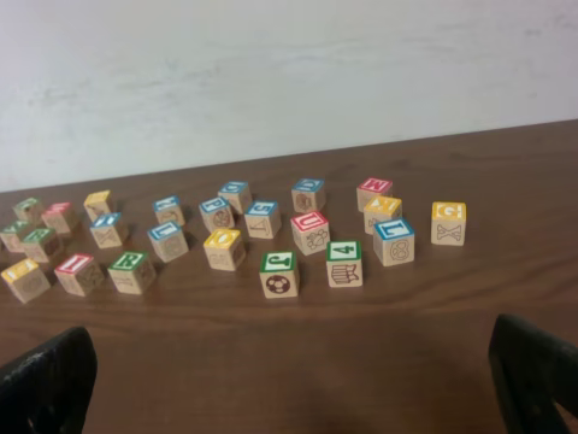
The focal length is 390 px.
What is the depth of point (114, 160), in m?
0.65
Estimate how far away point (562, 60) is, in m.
0.53
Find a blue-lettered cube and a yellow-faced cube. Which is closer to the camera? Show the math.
Blue-lettered cube: pixel (264, 217), depth ≈ 41.9 cm
Yellow-faced cube: pixel (448, 211), depth ≈ 37.1 cm
Depths: 37.1 < 41.9
Closer: yellow-faced cube
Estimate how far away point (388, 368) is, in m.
0.27
